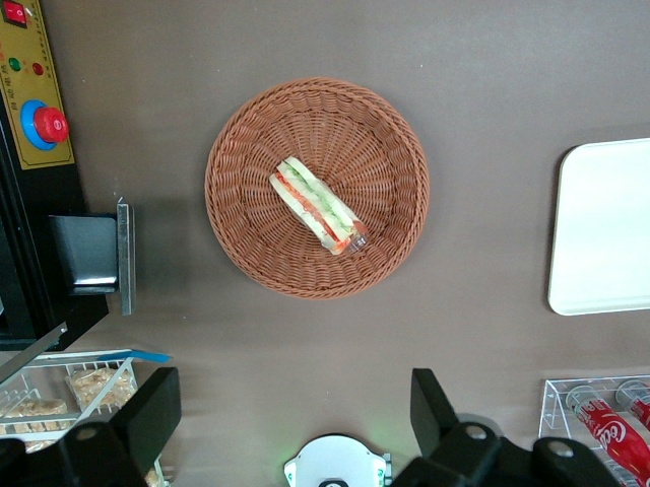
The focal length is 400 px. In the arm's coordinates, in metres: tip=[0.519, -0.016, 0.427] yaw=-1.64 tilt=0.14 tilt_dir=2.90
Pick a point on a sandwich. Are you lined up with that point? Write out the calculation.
Sandwich: pixel (317, 206)
Where the gripper would land: (322, 211)
Gap right in the image ≈ -0.006 m
Gap up in the image ≈ 0.005 m
Image right, in the arm's axes = (cos(yaw), sin(yaw)) = (cos(-1.64), sin(-1.64)) = (-0.069, -0.998)
Image up, in the arm's axes = (-sin(yaw), cos(yaw)) = (0.998, -0.069)
Move = gap right × image right + gap up × image up = -0.006 × (-0.069, -0.998) + 0.005 × (0.998, -0.069) = (0.005, 0.006) m
Goal = tip + move = (0.519, -0.016) + (0.005, 0.006) = (0.524, -0.010) m
Distance to move = √(0.005² + 0.006²) = 0.008 m
Lined up (within 0.02 m)? 0.008 < 0.02, so yes
